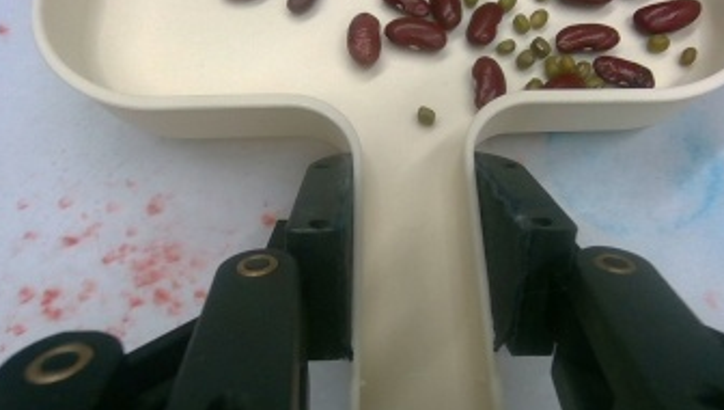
Give me the depth of point (x=130, y=208).
1: 0.048 m
2: 0.133 m
3: 0.080 m
4: 0.029 m
2

Find the distance between point (x=141, y=216) and point (x=399, y=383).
1: 0.085 m
2: 0.137 m
1

What's the camera's distance to point (x=134, y=111)?
1: 0.196 m
2: 0.100 m
2

Give the depth of point (x=399, y=383) relative to the camera.
1: 0.050 m
2: 0.091 m
2

What's the as-the-crow-flies distance from point (x=149, y=292) to point (x=130, y=208)?
1: 0.046 m
2: 0.025 m
2

What's the camera depth reading for point (x=505, y=195)?
1: 0.081 m
2: 0.133 m
1

